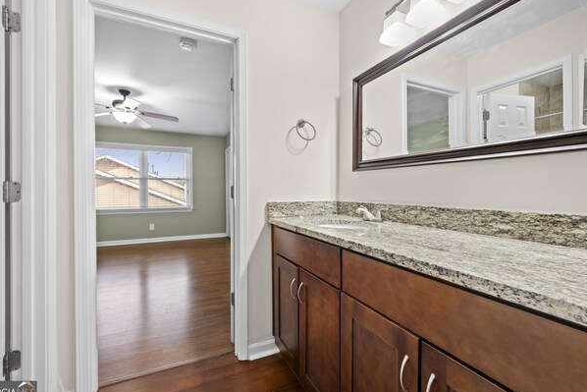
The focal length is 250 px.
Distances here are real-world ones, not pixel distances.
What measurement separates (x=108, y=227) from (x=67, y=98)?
4.53 meters

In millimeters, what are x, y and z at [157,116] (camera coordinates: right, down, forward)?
(-1916, -1122, 3456)

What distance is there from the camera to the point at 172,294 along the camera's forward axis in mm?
2644

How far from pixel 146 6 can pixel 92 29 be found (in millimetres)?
318

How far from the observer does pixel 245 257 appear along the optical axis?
5.51 feet

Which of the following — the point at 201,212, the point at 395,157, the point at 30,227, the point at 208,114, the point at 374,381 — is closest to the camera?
the point at 374,381

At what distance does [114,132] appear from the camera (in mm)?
4899

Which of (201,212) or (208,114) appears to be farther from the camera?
(201,212)

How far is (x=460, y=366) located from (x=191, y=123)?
203 inches

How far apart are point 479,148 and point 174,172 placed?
5625mm

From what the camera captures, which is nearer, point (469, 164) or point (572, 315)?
point (572, 315)

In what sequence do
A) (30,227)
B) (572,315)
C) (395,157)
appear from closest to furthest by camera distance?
(572,315), (30,227), (395,157)

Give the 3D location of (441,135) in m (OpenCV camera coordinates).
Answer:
(0.75, -0.31, 1.28)

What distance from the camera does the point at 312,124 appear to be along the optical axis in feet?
6.25

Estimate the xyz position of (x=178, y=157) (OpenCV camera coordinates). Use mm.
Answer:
(-2593, -866, 5537)

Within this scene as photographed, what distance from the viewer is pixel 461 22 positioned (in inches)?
45.6

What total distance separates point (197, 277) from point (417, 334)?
2.98 metres

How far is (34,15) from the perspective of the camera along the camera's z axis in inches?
42.5

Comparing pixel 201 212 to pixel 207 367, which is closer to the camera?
pixel 207 367

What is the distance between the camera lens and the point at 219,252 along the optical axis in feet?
14.8

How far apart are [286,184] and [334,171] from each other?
17.5 inches

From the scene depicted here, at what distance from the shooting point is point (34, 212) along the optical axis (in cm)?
110

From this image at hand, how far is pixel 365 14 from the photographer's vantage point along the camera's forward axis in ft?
5.64
